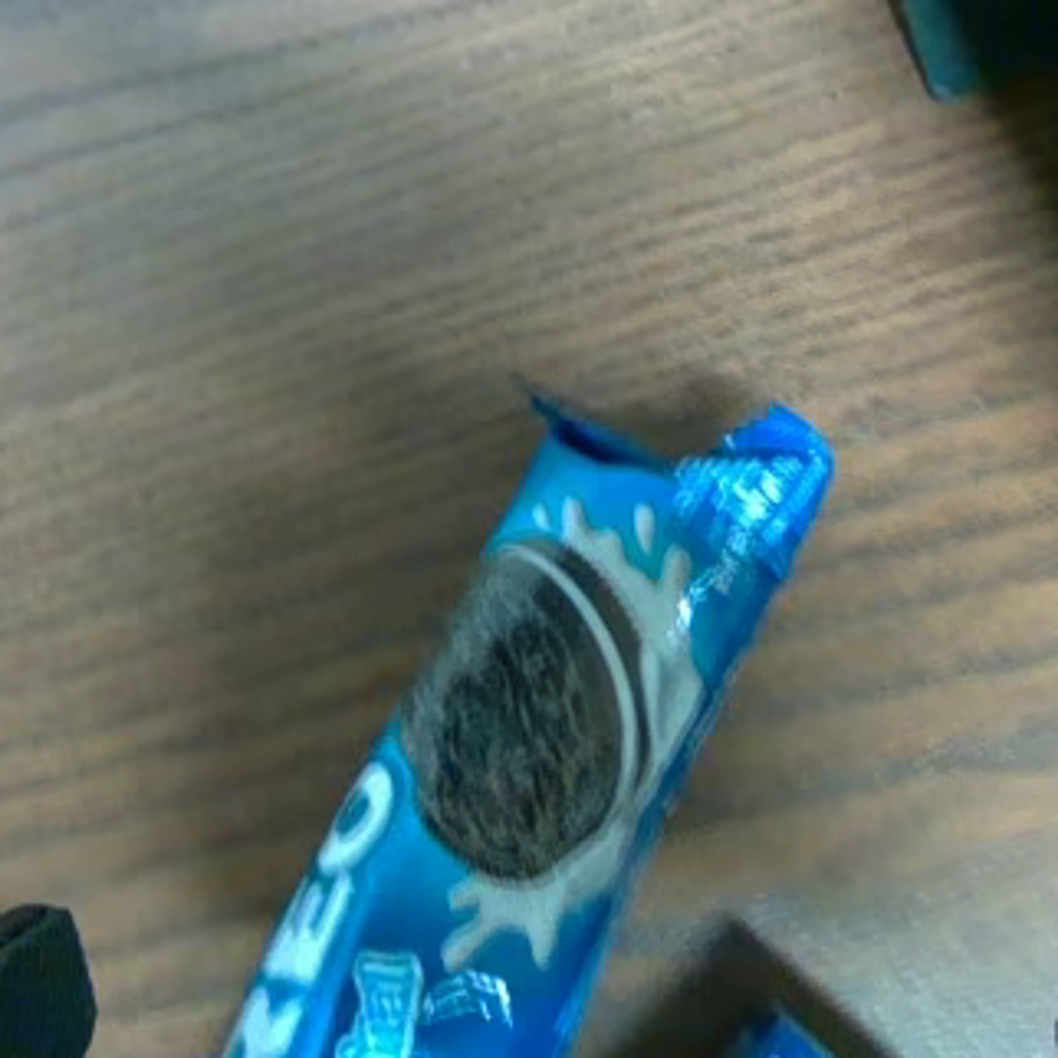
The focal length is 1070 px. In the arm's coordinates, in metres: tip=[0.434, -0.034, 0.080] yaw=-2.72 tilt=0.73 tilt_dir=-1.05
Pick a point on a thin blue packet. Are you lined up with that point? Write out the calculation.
Thin blue packet: at (409, 1016)
Where the gripper would land if lowered vertically: (592, 941)
Error right in the picture ≈ -0.024 m
Error up in the picture ≈ -0.010 m
Picture right, in the arm's axes = (cos(yaw), sin(yaw)) = (cos(-2.72), sin(-2.72)) = (-0.912, -0.409)
Picture up, in the arm's axes = (-sin(yaw), cos(yaw)) = (0.409, -0.912)
Move = error right * picture right + error up * picture up = -0.024 * (-0.912, -0.409) + (-0.010) * (0.409, -0.912) = (0.018, 0.019) m
New position = tip + move = (0.434, -0.034) + (0.018, 0.019) = (0.452, -0.015) m
Length of the move = sqrt(0.018^2 + 0.019^2) = 0.026 m
Lined up (within 0.02 m)? 0.026 >= 0.02, so no
